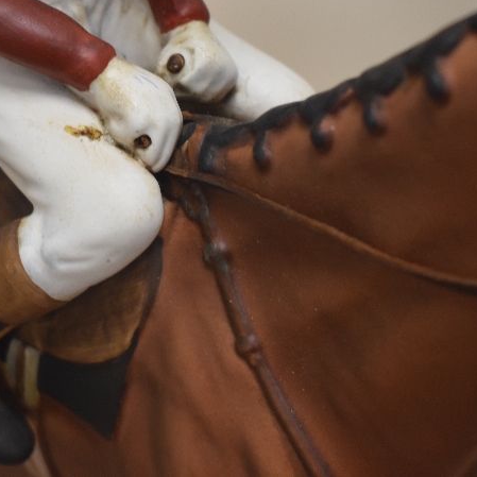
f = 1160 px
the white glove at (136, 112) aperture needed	10 millimetres
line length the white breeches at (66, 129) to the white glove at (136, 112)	11 millimetres
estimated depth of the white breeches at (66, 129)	152 millimetres
